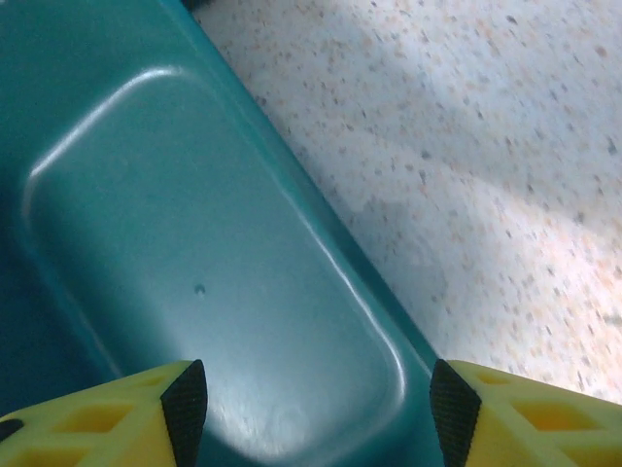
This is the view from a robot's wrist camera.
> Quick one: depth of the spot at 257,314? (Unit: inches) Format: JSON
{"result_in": 7.3}
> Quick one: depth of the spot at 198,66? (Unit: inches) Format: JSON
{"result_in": 7.3}
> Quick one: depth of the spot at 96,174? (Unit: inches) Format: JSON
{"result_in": 7.8}
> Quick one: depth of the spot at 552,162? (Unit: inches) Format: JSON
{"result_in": 6.5}
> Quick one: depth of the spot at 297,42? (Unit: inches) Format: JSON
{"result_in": 7.1}
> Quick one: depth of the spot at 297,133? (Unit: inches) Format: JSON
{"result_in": 7.2}
